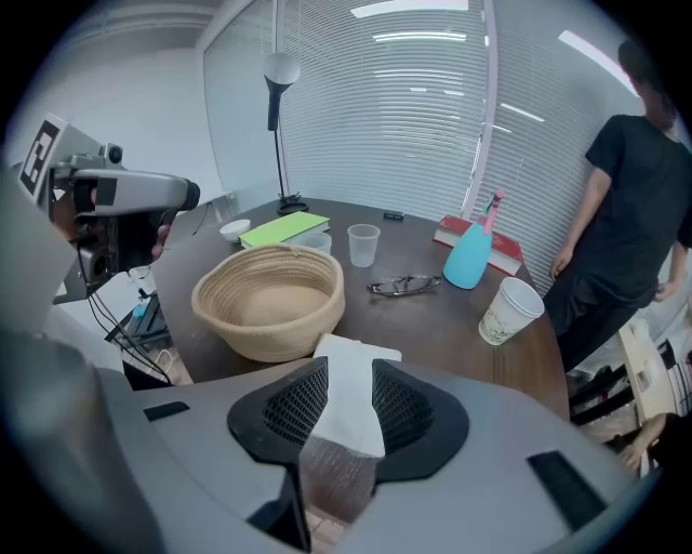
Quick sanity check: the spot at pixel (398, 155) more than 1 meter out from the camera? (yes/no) No.
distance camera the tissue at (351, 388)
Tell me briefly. I'd estimate 0.126 meters.
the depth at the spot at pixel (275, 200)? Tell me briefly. That's 0.843 meters.
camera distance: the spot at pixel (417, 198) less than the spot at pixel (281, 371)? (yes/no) No.
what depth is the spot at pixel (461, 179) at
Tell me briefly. Looks like 0.526 meters.
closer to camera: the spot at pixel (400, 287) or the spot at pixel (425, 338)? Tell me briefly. I'd say the spot at pixel (425, 338).
